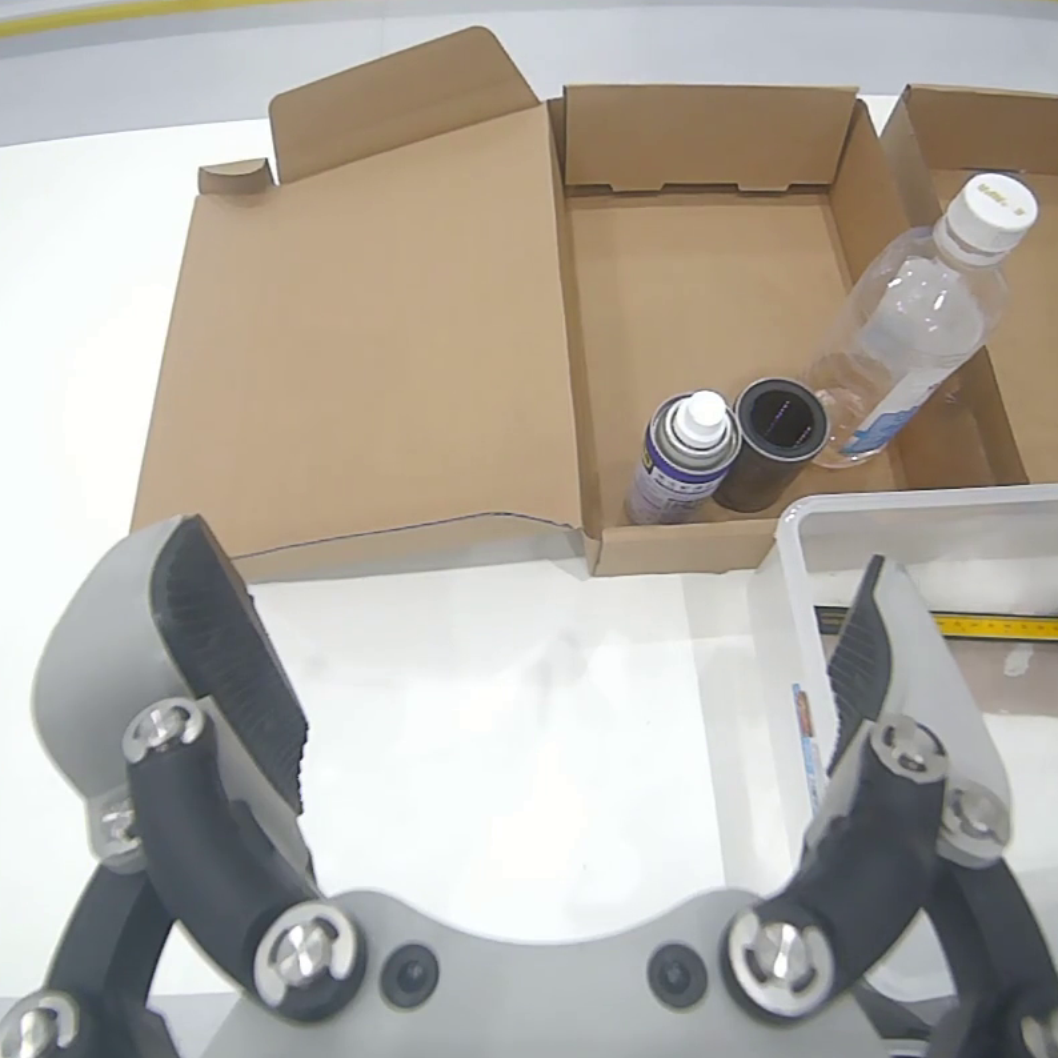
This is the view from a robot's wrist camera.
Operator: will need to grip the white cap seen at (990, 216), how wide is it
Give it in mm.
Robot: 35 millimeters.
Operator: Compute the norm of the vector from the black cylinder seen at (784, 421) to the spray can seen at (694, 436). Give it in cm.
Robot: 8.1 centimeters.
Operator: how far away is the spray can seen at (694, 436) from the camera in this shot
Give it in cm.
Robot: 28.9 centimeters.
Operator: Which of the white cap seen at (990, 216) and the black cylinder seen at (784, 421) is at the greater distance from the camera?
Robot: The black cylinder.
